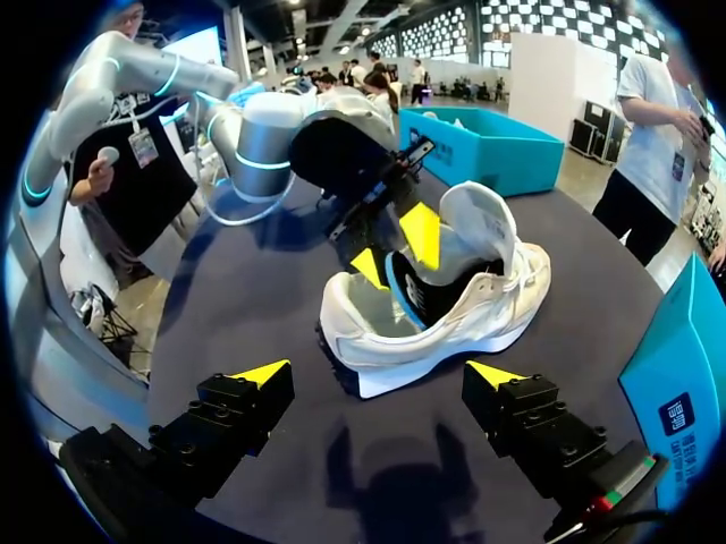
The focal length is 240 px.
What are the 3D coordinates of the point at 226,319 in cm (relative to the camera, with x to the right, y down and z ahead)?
(-22.3, 5.9, 29.5)

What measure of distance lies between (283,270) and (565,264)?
0.463 metres

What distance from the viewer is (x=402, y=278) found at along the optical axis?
16.6 centimetres

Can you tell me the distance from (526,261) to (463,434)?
0.188 m

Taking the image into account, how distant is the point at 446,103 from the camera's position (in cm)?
426.9

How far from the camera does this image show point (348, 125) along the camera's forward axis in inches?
6.38

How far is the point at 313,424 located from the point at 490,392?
191 mm

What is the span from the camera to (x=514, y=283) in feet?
0.584

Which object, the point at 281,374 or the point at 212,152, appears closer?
the point at 281,374

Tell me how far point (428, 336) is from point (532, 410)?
0.355ft

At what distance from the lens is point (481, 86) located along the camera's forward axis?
4.367m

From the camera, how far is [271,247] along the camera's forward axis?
39.5 centimetres

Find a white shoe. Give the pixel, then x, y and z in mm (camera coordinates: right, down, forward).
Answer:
(454, 323), at (56, 33, 169)

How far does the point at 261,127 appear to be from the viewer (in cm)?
22.7

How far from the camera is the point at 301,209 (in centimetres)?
47.2

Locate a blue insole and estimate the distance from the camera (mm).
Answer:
[399,289], 157 mm

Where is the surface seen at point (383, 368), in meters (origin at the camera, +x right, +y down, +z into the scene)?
(0.004, 0.076, 0.191)

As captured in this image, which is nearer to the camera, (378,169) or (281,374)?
(281,374)

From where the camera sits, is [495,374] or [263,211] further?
[263,211]
